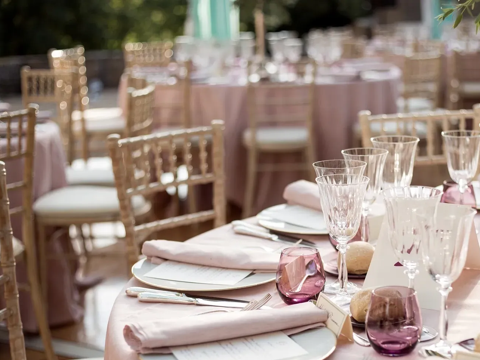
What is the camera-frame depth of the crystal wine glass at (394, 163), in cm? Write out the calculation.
Edge pixels: (394, 134), (394, 187)
Physical span across the view ≈ 11.0 cm
Span in pixels = 187 − 134 = 53 px
Focal length ≈ 750 px
Depth = focal length × physical span ÷ span in pixels = 750 × 11.0 ÷ 53 = 155.7 cm
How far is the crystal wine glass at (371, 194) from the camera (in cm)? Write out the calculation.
Edge pixels: (346, 149), (368, 241)
Physical span across the view ≈ 18.8 cm
Span in pixels = √((368 − 346)² + (241 − 149)²) = 95 px
Depth = focal length × physical span ÷ span in pixels = 750 × 18.8 ÷ 95 = 148.4 cm
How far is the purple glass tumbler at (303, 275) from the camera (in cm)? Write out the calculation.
Edge pixels: (300, 246), (300, 302)
Physical span across the view ≈ 9.3 cm
Span in pixels = 302 − 246 = 56 px
Depth = focal length × physical span ÷ span in pixels = 750 × 9.3 ÷ 56 = 124.6 cm
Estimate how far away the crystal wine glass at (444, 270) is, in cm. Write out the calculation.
Edge pixels: (449, 204), (425, 355)
Physical span across the view ≈ 20.2 cm
Span in pixels = √((449 − 425)² + (355 − 204)²) = 153 px
Depth = focal length × physical span ÷ span in pixels = 750 × 20.2 ÷ 153 = 99.0 cm
